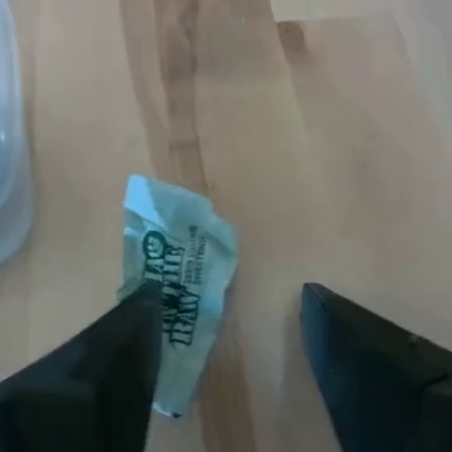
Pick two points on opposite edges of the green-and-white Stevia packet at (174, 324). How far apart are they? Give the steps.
Actual size ≈ 5.5 cm
Opposite edges: (170, 414), (182, 189)
Size in pixels = √((182 − 170)² + (414 − 189)²) = 225 px
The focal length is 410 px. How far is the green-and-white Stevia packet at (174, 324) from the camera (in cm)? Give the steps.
Distance = focal length × actual size ÷ size in pixels = 410 × 5.5 ÷ 225 = 10.0 cm
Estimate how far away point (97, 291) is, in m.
0.113
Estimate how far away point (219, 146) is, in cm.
12.9
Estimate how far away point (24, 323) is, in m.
0.110
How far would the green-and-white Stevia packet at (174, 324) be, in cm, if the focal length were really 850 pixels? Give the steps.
Distance = focal length × actual size ÷ size in pixels = 850 × 5.5 ÷ 225 = 20.8 cm
